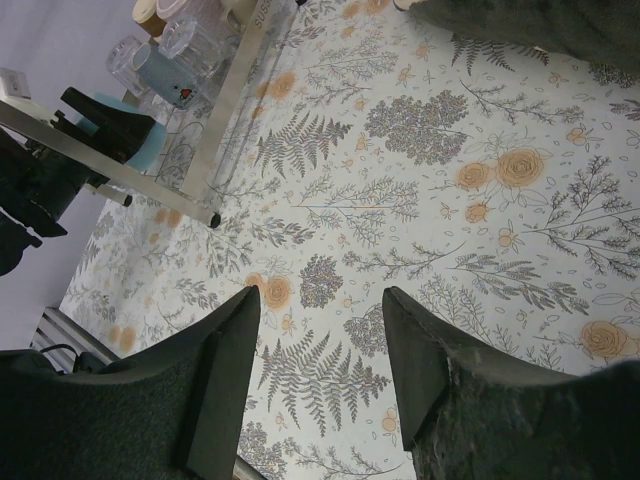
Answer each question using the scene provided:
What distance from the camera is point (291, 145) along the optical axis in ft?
1.739

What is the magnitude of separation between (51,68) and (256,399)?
693 millimetres

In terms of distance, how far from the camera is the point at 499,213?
0.355 metres

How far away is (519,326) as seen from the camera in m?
0.319

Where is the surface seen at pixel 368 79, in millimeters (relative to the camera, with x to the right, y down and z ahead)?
(57, -208, 492)

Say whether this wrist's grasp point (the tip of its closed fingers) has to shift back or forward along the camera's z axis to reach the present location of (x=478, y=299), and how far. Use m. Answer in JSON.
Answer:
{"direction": "forward", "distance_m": 0.193}

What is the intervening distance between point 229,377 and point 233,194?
0.486 meters

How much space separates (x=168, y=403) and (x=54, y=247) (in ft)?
2.794

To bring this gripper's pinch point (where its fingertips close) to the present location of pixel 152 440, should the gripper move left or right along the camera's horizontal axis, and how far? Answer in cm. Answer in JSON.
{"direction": "left", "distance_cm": 2.6}

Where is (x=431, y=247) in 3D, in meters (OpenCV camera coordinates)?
(0.105, 0.003, 0.380)

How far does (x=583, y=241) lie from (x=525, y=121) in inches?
5.04

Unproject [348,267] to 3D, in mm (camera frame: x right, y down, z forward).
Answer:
(27, 25, 423)

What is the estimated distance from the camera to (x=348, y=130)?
48.3 cm

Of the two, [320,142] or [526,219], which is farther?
[320,142]

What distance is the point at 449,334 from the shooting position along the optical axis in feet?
0.311

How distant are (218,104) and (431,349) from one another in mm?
511

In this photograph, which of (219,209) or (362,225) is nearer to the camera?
(362,225)

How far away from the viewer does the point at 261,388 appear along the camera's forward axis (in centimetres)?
43.6

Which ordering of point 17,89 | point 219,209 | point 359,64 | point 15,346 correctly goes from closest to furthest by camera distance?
point 17,89 → point 359,64 → point 219,209 → point 15,346

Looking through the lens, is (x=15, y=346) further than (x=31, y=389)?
Yes

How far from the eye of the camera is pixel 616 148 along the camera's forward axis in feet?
1.050

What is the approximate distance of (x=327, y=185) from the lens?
1.557 ft

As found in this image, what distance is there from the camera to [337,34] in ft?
1.804

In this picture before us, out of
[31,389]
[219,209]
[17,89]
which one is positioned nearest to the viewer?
[31,389]

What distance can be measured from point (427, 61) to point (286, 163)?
21.2 centimetres

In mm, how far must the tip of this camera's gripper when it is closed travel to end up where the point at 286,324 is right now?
306

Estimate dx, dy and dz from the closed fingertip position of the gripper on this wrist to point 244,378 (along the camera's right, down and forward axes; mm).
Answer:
(-24, 23, -27)
